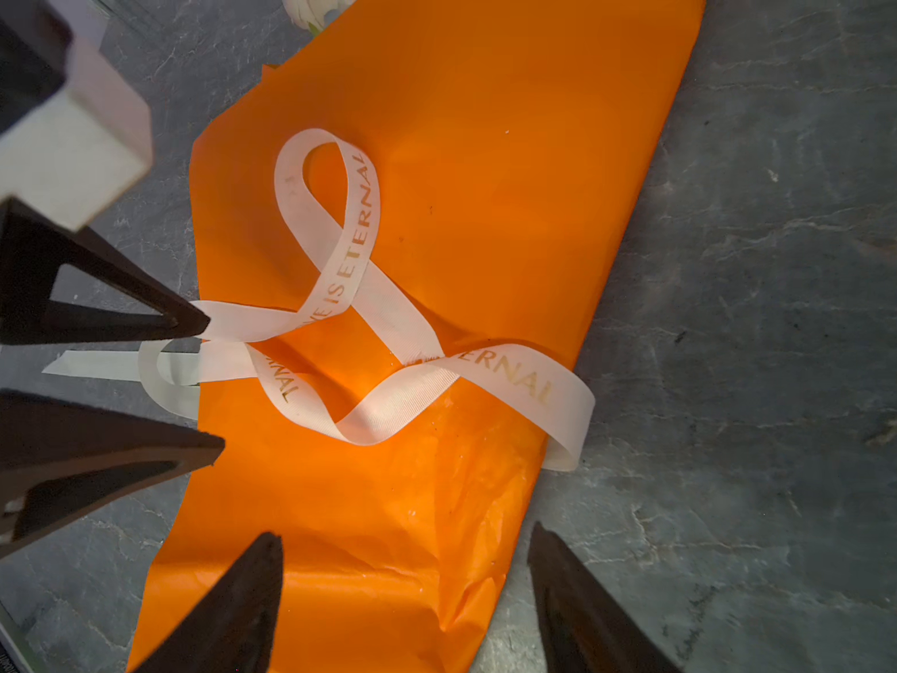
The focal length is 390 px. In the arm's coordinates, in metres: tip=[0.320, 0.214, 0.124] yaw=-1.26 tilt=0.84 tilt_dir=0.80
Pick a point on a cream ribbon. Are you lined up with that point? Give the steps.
Cream ribbon: at (509, 370)
Where the gripper would land if lowered vertically: (495, 501)
Offset right in the picture ≈ 0.014 m
Offset up in the picture ≈ 0.050 m
Picture right, in the arm's axes = (cos(yaw), sin(yaw)) = (cos(-1.26), sin(-1.26)) = (0.306, -0.952)
Picture up, in the arm's axes = (-sin(yaw), cos(yaw)) = (0.952, 0.306)
Move = offset right × picture right + offset up × picture up = 0.014 × (0.306, -0.952) + 0.050 × (0.952, 0.306) = (0.052, 0.002) m
Goal = tip + move = (0.320, 0.214) + (0.052, 0.002) = (0.372, 0.216) m
Distance to move = √(0.052² + 0.002²) = 0.052 m
Lined up (within 0.02 m)? 0.052 ≥ 0.02, so no
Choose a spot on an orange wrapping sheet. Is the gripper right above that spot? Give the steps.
Orange wrapping sheet: at (501, 106)
Where the gripper would land if lowered vertically: (495, 501)
Offset right in the picture ≈ 0.020 m
Offset up in the picture ≈ 0.165 m
Picture right, in the arm's axes = (cos(yaw), sin(yaw)) = (cos(-1.26), sin(-1.26)) = (0.306, -0.952)
Picture up, in the arm's axes = (-sin(yaw), cos(yaw)) = (0.952, 0.306)
Move = offset right × picture right + offset up × picture up = 0.020 × (0.306, -0.952) + 0.165 × (0.952, 0.306) = (0.163, 0.031) m
Goal = tip + move = (0.320, 0.214) + (0.163, 0.031) = (0.483, 0.245) m
Distance to move = √(0.163² + 0.031²) = 0.166 m
Lined up (within 0.02 m)? 0.166 ≥ 0.02, so no
